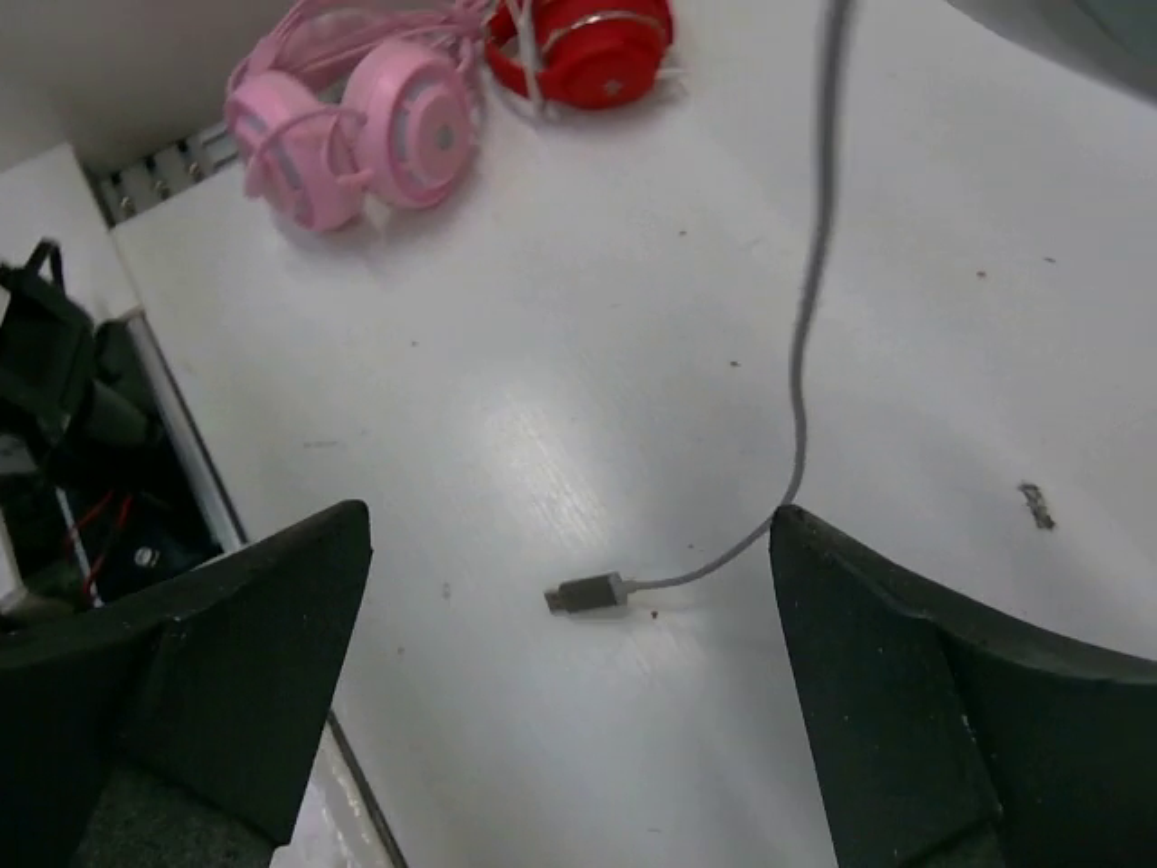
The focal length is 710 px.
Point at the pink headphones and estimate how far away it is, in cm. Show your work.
Pixel: (400, 136)
Edges: (225, 115), (470, 115)
Apparent size = 470 − 225 = 245 px
Physical size ≈ 15.9 cm
Distance from the camera = focal length × physical size / apparent size = 710 × 15.9 / 245 = 46.1 cm
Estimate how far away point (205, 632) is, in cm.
8.7
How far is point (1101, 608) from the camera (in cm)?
37.2
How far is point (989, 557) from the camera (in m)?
0.39
